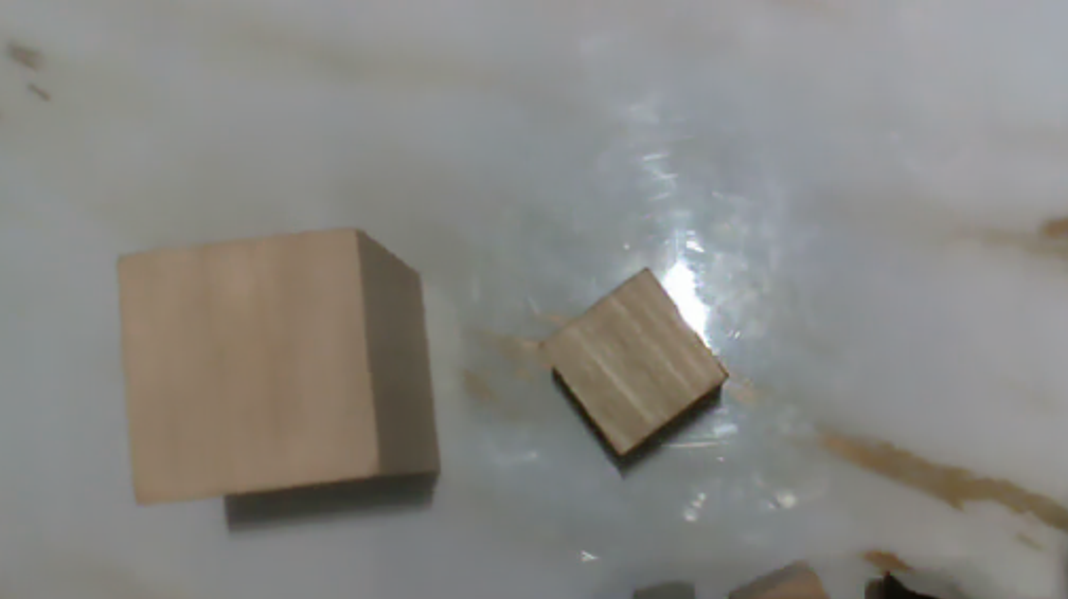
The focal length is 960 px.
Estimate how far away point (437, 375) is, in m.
0.235
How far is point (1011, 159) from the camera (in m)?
0.235
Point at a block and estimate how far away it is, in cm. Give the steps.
Position in the image: (274, 327)
Edges: (125, 378), (426, 347)
Span in the image = sqrt((426 - 125)**2 + (378 - 347)**2) = 303 px
Physical span ~ 6.4 cm
Distance from the camera = focal length * physical span / span in the image = 960 * 6.4 / 303 = 20.3 cm
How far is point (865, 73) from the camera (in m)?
0.238
